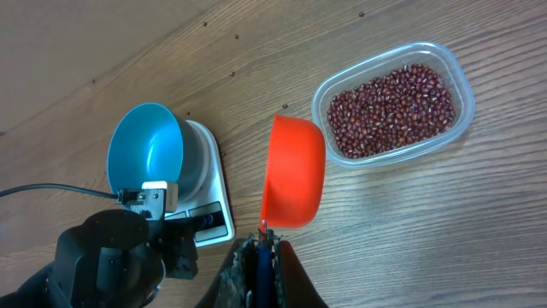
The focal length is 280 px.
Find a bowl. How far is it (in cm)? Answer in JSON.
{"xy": [428, 52], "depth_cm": 29.6}
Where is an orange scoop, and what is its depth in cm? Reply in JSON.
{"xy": [295, 180], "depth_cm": 10.9}
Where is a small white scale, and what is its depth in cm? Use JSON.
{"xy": [206, 201], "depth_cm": 45.1}
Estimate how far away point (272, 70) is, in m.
0.46
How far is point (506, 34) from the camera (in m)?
0.32
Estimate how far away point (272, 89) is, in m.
0.45
